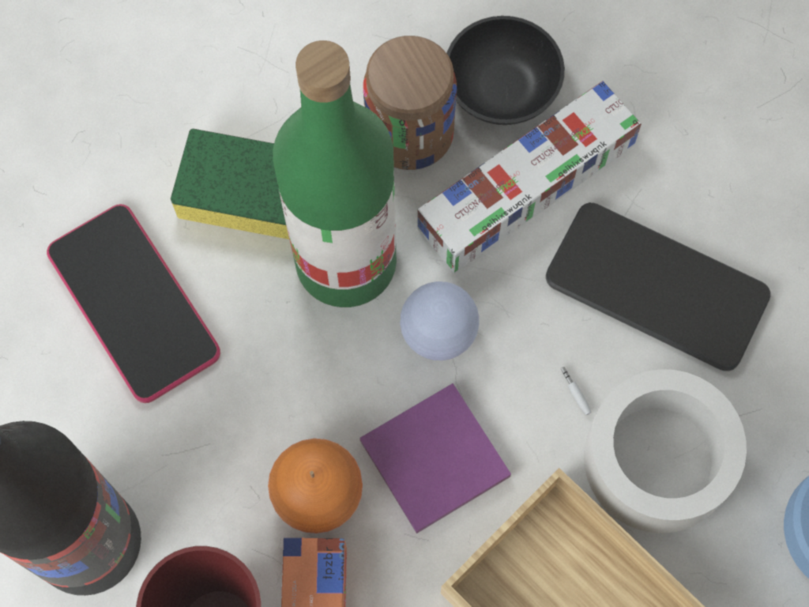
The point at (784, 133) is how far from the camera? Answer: 112cm
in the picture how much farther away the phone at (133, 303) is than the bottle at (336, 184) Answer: 18cm
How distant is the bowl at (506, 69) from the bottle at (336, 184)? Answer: 30cm
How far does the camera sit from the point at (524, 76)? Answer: 114cm
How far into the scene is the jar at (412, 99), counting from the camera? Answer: 103cm
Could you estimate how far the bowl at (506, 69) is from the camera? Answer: 114cm
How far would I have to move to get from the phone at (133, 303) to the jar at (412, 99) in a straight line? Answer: 25cm
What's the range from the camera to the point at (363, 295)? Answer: 106cm
